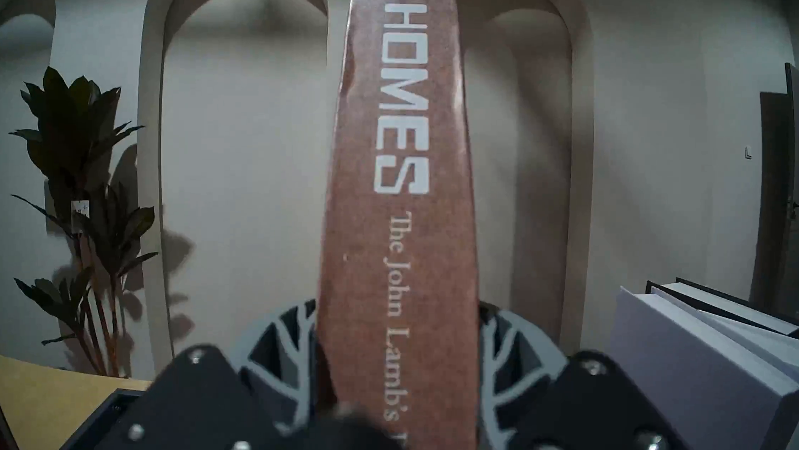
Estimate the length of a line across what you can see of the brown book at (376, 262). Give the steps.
Physical size ≈ 4.6 cm
Endpoints: (322, 262), (476, 262)
Apparent size = 476 − 322 = 154 px
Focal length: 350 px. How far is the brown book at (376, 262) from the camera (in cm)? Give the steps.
Distance = focal length × physical size / apparent size = 350 × 4.6 / 154 = 10.5 cm
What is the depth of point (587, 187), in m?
1.677
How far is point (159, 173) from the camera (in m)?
1.523
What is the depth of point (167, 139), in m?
1.524
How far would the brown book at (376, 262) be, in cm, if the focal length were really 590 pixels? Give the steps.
Distance = focal length × physical size / apparent size = 590 × 4.6 / 154 = 17.6 cm
